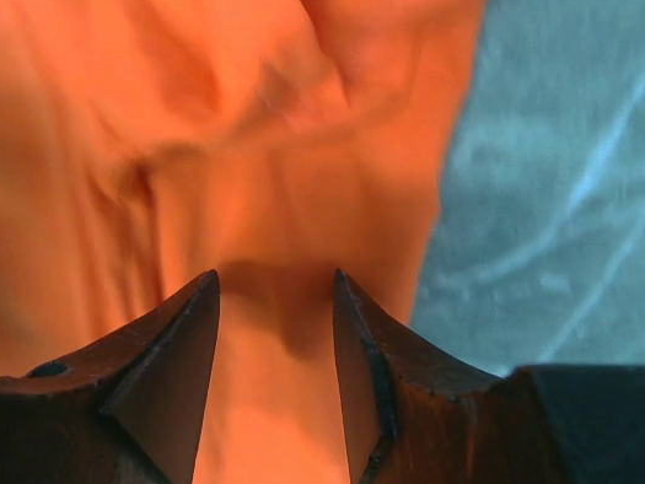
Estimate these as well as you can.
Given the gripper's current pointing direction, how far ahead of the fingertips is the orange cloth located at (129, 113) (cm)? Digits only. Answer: 2.9
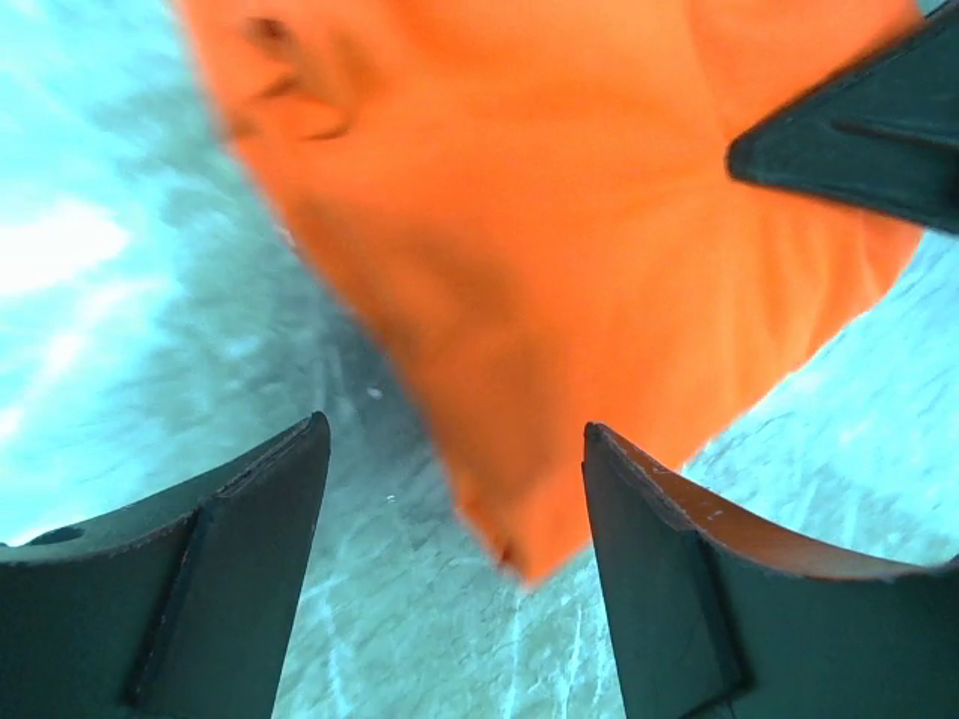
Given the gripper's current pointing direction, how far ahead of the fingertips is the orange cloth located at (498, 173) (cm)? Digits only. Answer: 7.6
